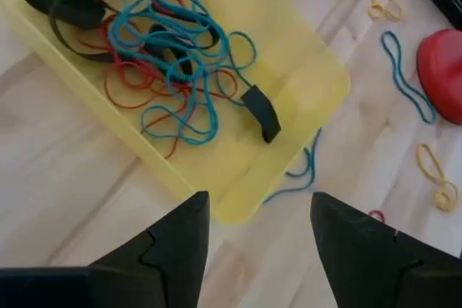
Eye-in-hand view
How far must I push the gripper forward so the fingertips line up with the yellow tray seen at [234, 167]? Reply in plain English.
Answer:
Ignoring sideways offset, the yellow tray seen at [234, 167] is ahead of the fingertips along the approach axis by 16.9 cm.
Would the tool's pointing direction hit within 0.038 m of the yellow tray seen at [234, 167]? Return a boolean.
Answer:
False
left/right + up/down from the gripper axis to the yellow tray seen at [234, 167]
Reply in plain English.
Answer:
The alignment correction needed for the yellow tray seen at [234, 167] in the end effector's frame is 1.0 cm left and 5.6 cm down.
